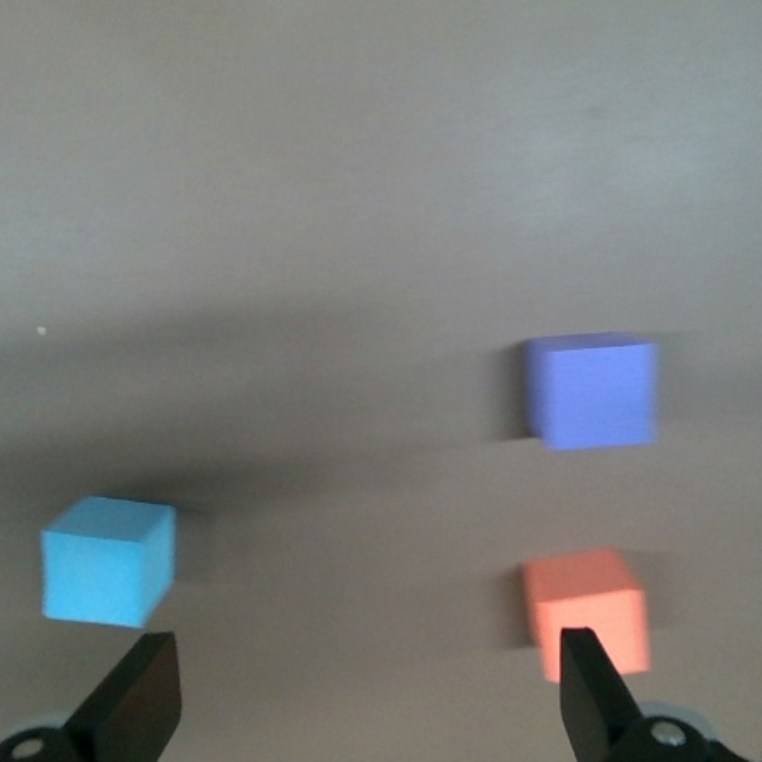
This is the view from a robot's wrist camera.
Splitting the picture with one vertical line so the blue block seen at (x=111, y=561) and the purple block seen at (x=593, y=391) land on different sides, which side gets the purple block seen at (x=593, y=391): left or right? Right.
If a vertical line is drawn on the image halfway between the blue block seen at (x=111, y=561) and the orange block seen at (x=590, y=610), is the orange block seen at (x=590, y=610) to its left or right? Right.
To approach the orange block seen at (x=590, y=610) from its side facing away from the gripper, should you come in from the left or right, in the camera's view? Right.
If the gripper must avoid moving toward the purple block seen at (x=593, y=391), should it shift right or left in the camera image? Left.
